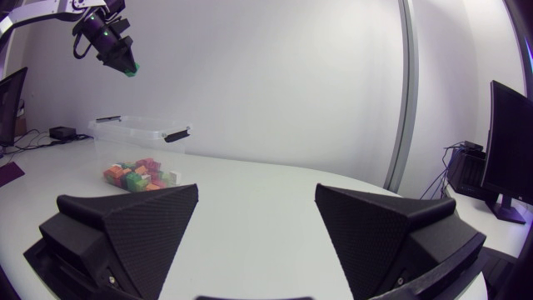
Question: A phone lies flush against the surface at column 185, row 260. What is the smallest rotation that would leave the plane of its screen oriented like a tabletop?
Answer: approx. 0°

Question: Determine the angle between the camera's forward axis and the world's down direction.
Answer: approx. 76°

